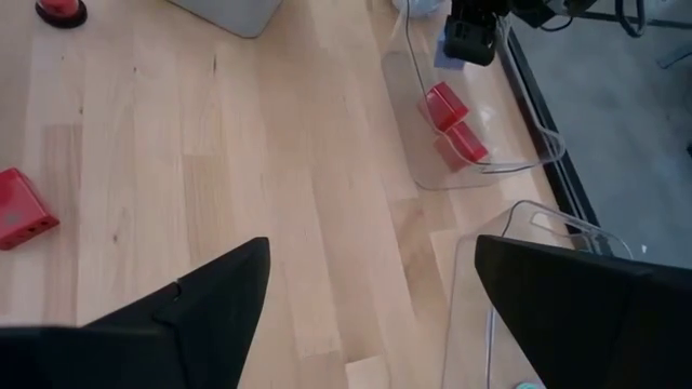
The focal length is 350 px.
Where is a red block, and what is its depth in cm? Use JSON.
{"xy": [440, 104], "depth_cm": 48.3}
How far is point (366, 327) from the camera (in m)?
0.38
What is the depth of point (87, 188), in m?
0.35
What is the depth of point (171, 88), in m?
0.41
